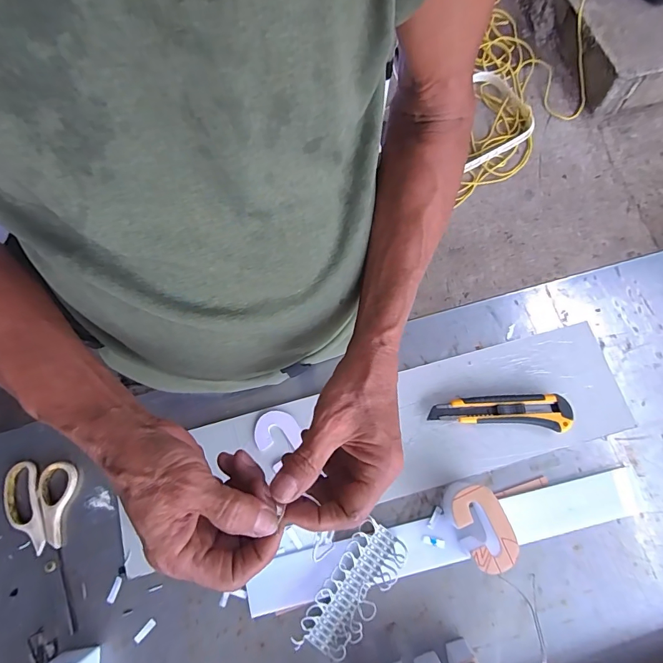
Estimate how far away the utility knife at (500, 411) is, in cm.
47.9
